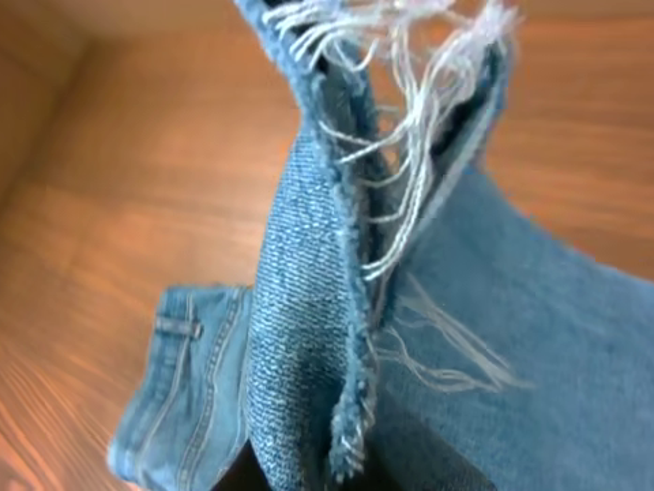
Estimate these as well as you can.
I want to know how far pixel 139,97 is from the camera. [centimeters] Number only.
62.5

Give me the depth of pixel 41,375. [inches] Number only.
20.7

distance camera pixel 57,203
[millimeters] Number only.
631

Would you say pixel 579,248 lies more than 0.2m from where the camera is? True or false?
true

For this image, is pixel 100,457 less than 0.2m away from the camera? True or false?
false

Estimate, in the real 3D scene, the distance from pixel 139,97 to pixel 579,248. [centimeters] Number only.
58.5

